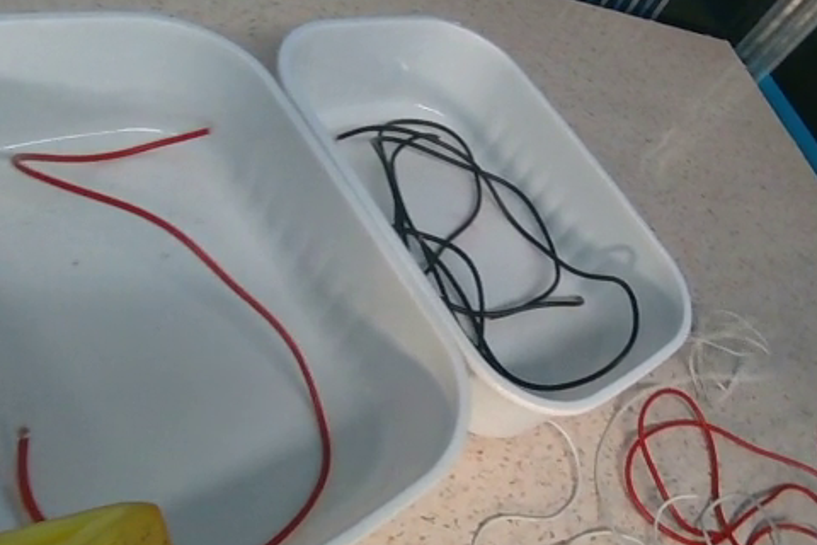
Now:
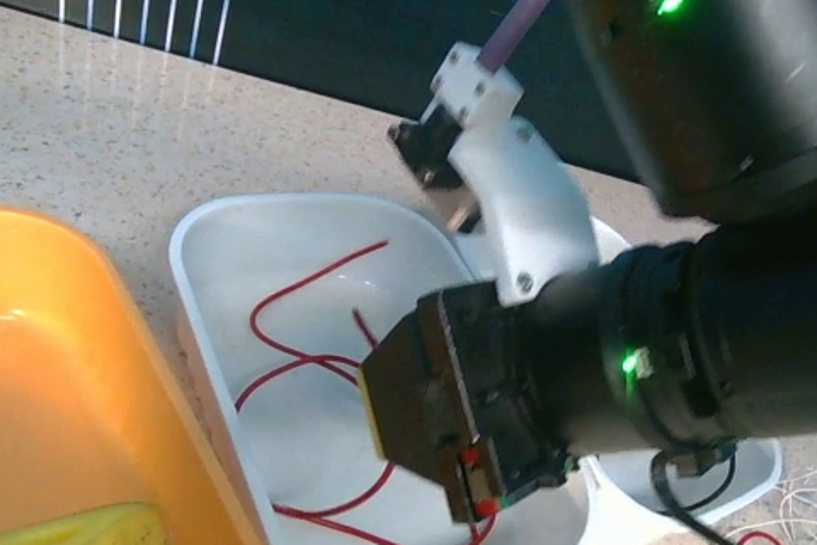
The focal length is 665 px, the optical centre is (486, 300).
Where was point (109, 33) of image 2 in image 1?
out of view
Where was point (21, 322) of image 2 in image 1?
out of view
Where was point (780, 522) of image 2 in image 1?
[690, 377]
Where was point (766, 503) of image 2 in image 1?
[676, 355]
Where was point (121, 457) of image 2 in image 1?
out of view
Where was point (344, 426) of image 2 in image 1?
[152, 327]
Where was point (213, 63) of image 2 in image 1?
out of view
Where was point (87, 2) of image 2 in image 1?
out of view
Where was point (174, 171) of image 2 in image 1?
out of view
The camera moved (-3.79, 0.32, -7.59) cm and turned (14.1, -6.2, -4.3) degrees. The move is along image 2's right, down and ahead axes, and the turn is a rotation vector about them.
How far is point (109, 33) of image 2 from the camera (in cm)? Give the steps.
In image 1: out of view, so can't triangulate
Depth by eye ≈ 51.2 cm
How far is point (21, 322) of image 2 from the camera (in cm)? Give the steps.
In image 1: out of view, so can't triangulate
Depth by eye ≈ 31.9 cm
